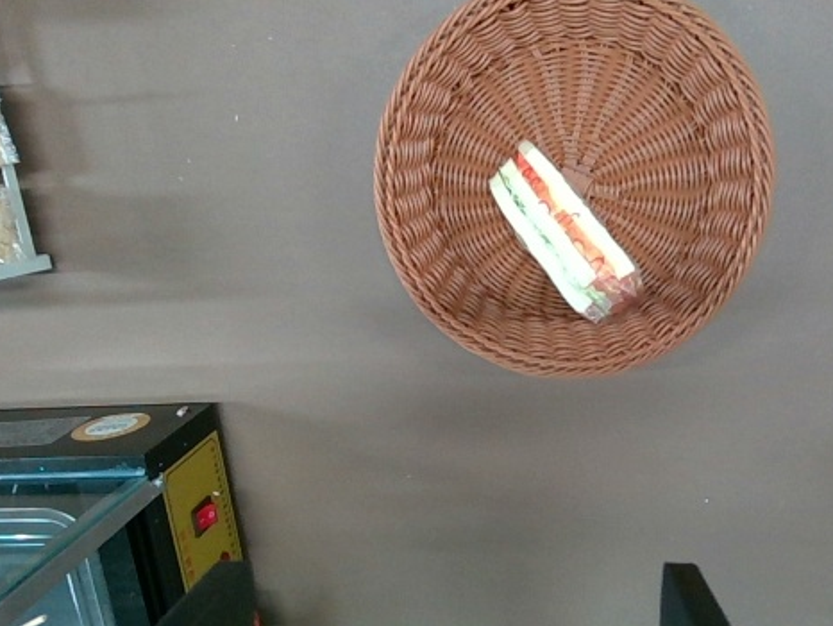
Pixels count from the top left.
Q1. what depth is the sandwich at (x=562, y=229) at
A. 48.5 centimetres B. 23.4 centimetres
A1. A

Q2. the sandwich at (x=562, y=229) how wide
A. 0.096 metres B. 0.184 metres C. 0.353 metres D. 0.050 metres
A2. D

